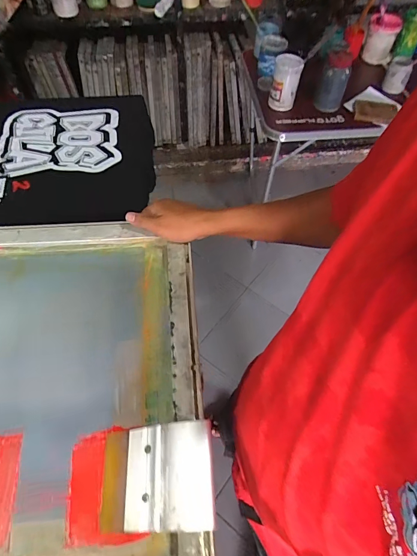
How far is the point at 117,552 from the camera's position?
1.206ft

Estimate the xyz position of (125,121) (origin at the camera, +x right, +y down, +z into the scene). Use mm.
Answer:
(-197, -370, 838)

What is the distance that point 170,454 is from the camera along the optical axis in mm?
375

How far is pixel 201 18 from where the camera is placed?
1.479m

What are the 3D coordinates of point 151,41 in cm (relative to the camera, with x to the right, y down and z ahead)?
(-23.7, -99.3, 148.1)

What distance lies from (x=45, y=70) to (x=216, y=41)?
0.756 meters

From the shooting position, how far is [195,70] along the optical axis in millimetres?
1621

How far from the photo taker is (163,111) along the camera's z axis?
189.4 cm

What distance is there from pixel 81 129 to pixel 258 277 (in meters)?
1.002

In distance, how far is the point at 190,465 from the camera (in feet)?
1.191

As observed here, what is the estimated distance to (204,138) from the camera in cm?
193.2

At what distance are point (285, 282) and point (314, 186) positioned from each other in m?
0.760

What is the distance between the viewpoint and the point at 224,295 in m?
1.599

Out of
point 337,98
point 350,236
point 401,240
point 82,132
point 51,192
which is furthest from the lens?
point 337,98

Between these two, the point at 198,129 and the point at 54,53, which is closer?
the point at 54,53

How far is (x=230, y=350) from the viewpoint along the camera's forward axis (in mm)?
1575

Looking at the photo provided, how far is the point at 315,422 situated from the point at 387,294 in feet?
0.412

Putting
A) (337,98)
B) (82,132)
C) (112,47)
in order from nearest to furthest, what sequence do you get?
(82,132)
(337,98)
(112,47)

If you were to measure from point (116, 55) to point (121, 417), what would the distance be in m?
1.652

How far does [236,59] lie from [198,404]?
1651 millimetres

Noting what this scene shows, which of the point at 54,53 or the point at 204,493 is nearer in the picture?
the point at 204,493

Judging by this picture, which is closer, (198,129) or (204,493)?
(204,493)

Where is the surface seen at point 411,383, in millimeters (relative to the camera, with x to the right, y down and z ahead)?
(126, 65, 219)
